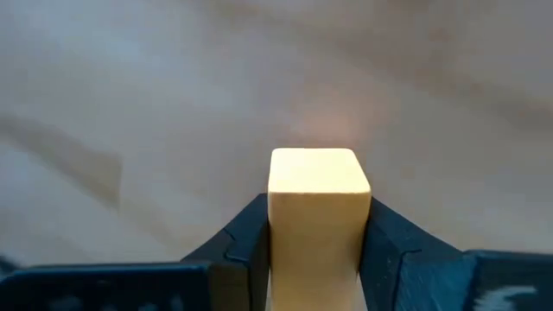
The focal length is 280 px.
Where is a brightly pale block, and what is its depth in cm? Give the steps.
Location: (320, 188)
Opposite edges: (270, 229), (364, 229)
Apparent size = 364 − 270 = 94 px
Real size ≈ 2.7 cm
Distance = focal length × real size / apparent size = 280 × 2.7 / 94 = 8.0 cm
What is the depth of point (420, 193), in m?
0.107
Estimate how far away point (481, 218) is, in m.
0.104
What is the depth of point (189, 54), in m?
0.111
